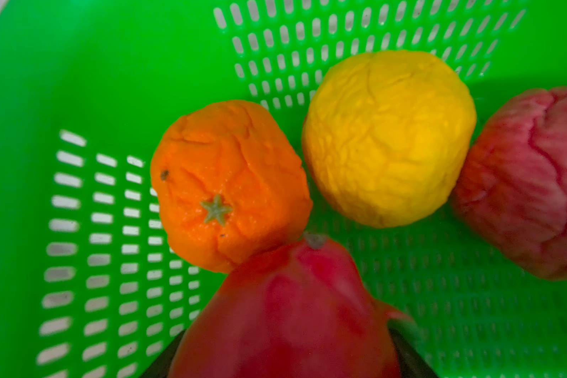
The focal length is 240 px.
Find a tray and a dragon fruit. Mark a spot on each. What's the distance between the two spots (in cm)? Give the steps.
Tray: pixel (21, 143), depth ≈ 7.2 cm
Dragon fruit: pixel (282, 309), depth ≈ 6.3 cm
Gap in the image plane ≈ 9.0 cm
Depth gap = 7.2 − 6.3 = 0.9 cm
Total distance = √(gap in the image plane² + depth gap²) = √(9.0² + 0.9²) = 9.0 cm
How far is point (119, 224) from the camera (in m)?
0.097
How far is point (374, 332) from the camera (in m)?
0.068
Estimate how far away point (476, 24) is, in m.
0.109
